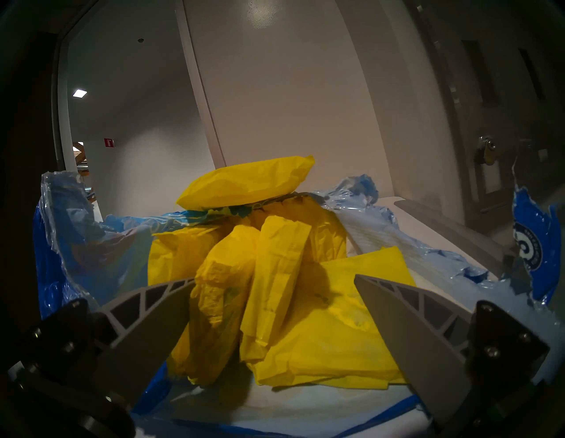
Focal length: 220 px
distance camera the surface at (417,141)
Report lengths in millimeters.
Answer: 326
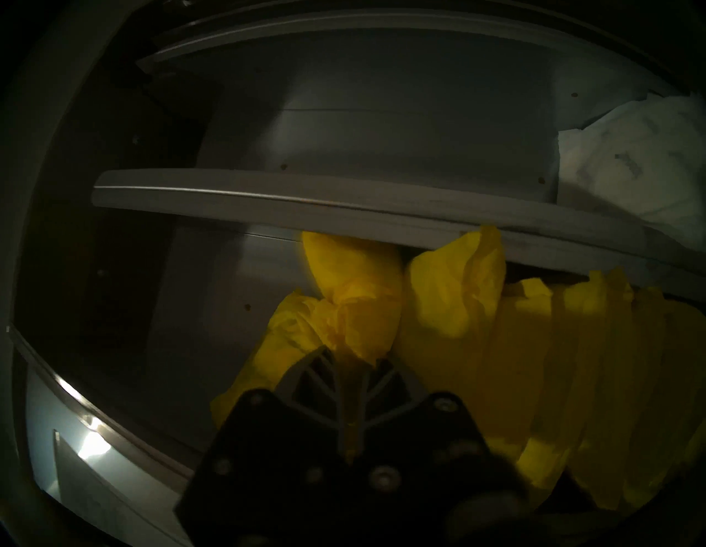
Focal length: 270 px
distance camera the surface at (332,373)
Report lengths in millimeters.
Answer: 100
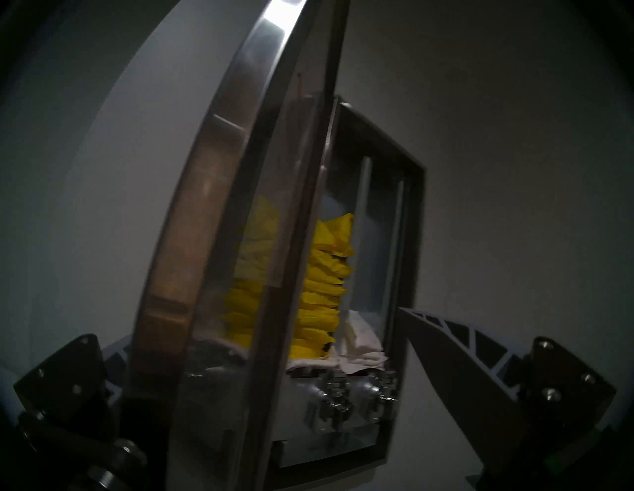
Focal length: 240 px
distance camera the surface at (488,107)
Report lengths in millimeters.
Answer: 701
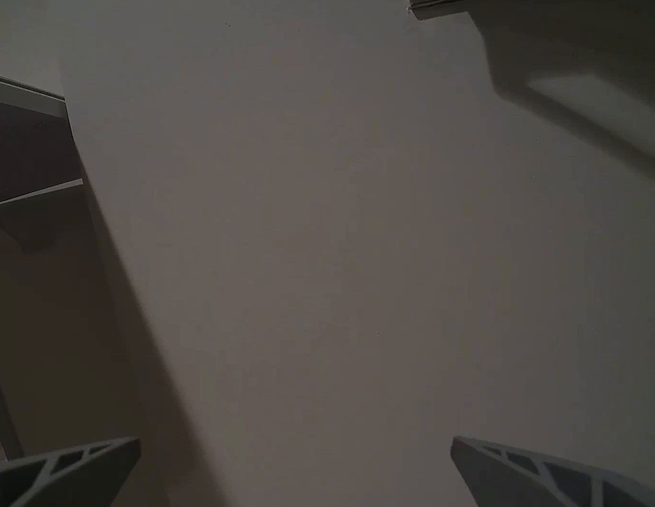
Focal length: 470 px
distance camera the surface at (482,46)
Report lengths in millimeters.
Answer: 340
